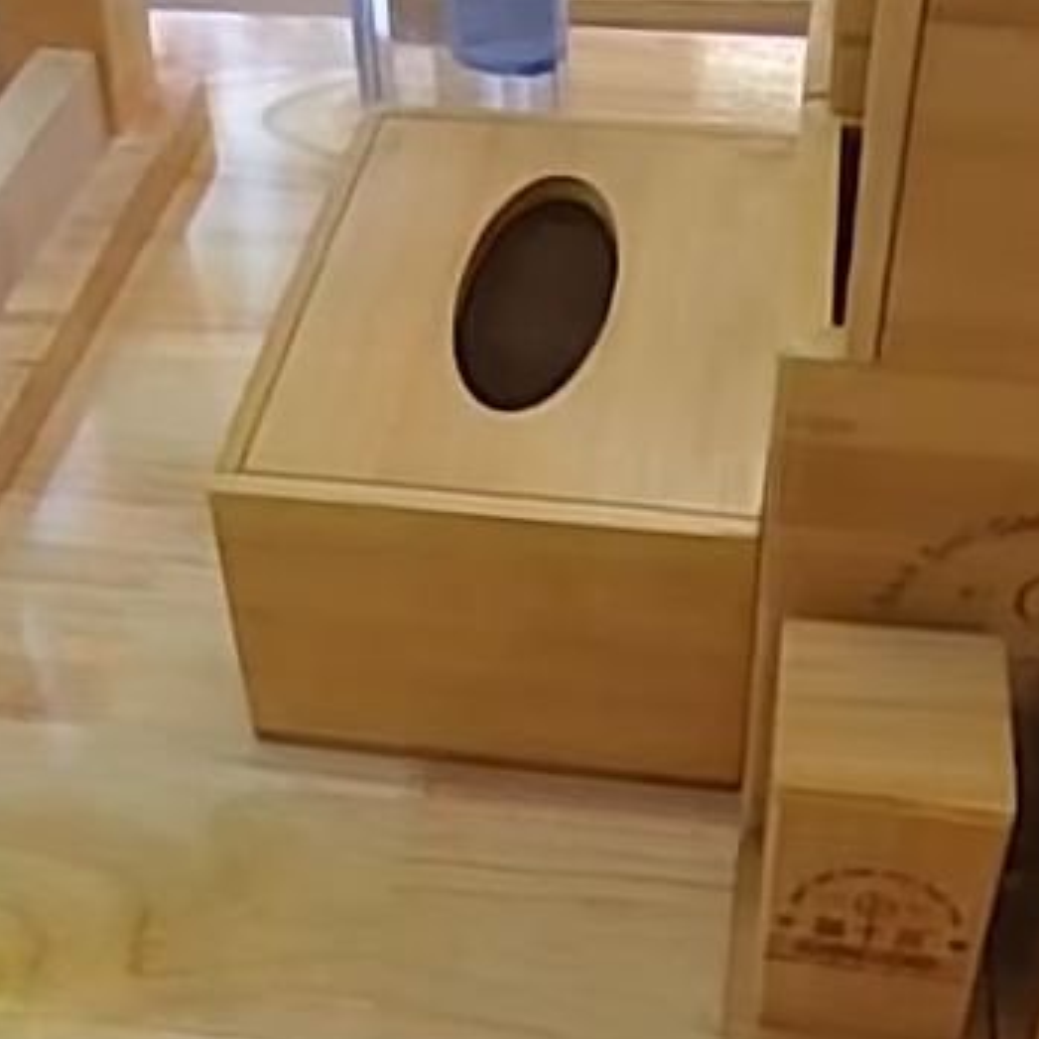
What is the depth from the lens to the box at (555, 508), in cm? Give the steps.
Opposite edges: (534, 114), (534, 770)
Physical size across the line of sight ≈ 16.8 cm
Size in pixels = 770 - 114 = 656 px
Focal length ≈ 1850 px
Distance = focal length × physical size / size in pixels = 1850 × 16.8 / 656 = 47.4 cm
